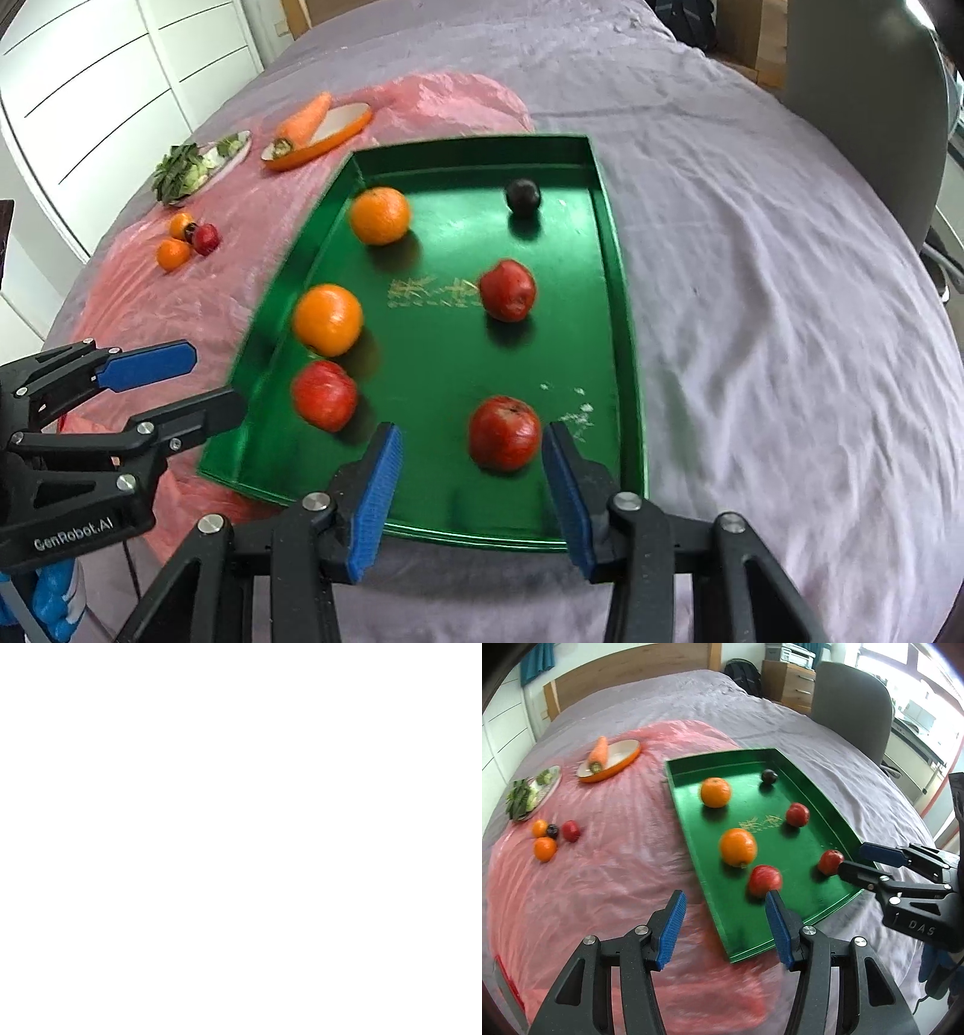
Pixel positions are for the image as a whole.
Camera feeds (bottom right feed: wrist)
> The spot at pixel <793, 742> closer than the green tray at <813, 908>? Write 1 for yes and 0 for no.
0
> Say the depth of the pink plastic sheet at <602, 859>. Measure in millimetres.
201 millimetres
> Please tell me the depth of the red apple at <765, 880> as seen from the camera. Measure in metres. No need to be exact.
0.17 metres
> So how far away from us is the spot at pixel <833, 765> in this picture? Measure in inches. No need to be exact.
14 inches
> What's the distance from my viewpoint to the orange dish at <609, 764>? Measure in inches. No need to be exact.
13 inches
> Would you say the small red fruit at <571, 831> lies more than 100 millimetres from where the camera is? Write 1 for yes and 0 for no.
1
